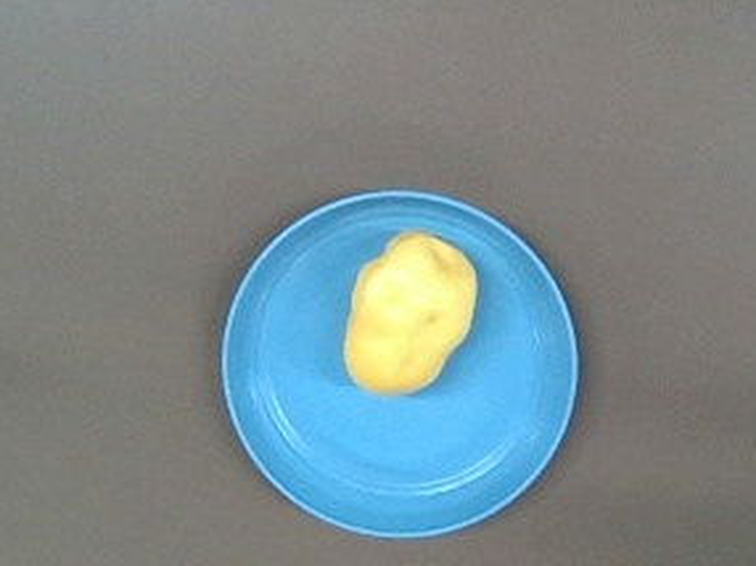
Before the grasp: does the blue plate fit within a 0.1 metres grip aperture? True or false?
false
The blue plate is how far from the camera, in meters?
around 0.603 metres
